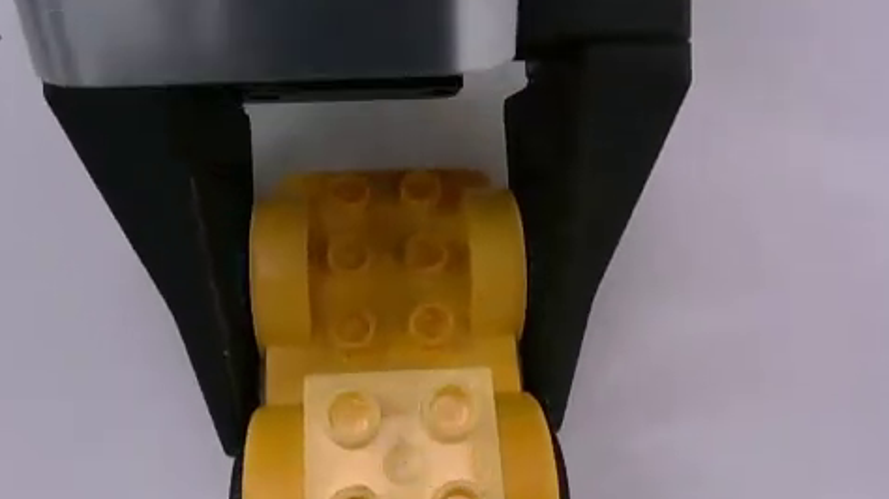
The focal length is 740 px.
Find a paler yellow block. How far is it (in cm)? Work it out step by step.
Position in the image: (398, 419)
Opposite edges: (249, 426), (537, 407)
Size in pixels = sqrt((537 - 249)^2 + (426 - 407)^2) = 289 px
Actual size: about 5.1 cm
Distance from the camera = focal length * actual size / size in pixels = 740 * 5.1 / 289 = 13.1 cm
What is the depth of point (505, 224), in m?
0.14
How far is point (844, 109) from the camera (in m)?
0.21
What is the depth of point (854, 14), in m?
0.23
